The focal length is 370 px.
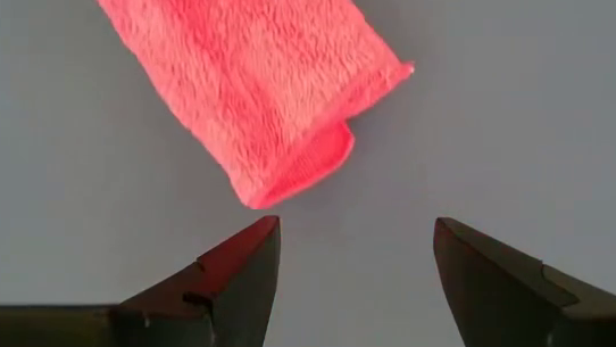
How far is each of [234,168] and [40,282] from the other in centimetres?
16.5

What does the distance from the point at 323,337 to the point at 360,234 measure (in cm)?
6.1

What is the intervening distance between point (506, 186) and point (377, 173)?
0.062m

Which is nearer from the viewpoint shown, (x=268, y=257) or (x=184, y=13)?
(x=268, y=257)

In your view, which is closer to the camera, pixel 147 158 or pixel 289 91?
pixel 289 91

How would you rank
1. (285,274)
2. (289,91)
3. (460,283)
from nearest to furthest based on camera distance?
(460,283)
(289,91)
(285,274)

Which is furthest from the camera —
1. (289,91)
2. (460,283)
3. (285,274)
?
(285,274)

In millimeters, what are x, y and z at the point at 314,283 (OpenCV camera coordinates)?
(3, 59, 197)

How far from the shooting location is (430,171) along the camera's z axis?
0.180m

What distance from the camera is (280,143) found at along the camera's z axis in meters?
0.151

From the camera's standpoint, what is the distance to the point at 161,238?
0.210 m

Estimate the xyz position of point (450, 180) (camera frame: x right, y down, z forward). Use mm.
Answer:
(70, 3, 179)

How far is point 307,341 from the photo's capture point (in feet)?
0.661

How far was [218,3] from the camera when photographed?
0.152m

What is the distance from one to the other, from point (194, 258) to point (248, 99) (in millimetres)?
103

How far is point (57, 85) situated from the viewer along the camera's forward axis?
8.30 inches

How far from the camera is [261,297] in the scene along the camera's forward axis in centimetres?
8.5

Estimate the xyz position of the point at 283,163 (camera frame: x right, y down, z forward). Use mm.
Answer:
(-10, -4, 152)

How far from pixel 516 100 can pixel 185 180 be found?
6.81 inches

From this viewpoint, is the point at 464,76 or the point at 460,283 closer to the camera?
the point at 460,283

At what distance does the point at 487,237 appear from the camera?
0.088 m

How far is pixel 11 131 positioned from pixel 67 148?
0.123 ft

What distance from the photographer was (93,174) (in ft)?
0.699
